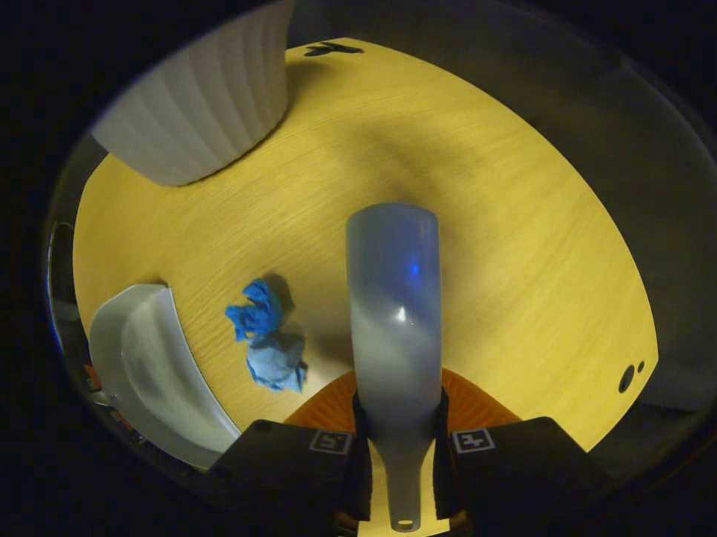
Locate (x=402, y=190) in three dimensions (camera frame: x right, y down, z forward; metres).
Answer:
(0.033, -0.070, 0.177)

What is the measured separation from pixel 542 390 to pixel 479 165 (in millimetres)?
255

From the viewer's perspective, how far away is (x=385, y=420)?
8.2cm

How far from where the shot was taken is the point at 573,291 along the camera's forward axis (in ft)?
0.53

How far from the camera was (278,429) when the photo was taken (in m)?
0.06

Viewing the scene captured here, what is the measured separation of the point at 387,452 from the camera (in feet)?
0.28

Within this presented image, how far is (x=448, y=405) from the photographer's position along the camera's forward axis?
0.08 meters

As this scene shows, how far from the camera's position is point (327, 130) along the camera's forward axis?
0.616 ft

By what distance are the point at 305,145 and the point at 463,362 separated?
24.7 cm

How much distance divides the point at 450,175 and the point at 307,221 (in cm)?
12.6

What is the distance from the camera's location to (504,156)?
0.18 meters

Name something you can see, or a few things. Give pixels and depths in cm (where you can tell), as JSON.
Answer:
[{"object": "bin", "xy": [202, 112]}, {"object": "blue paper balls", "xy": [264, 335], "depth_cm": 15.0}, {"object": "dustpan", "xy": [146, 373]}, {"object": "grey broom", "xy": [393, 298], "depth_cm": 8.2}]

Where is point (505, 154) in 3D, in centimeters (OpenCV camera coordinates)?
(14.3, -13.5, 18.3)

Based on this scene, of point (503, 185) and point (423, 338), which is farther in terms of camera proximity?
point (503, 185)

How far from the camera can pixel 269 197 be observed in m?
0.18

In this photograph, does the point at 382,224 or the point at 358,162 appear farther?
the point at 358,162

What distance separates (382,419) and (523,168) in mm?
265
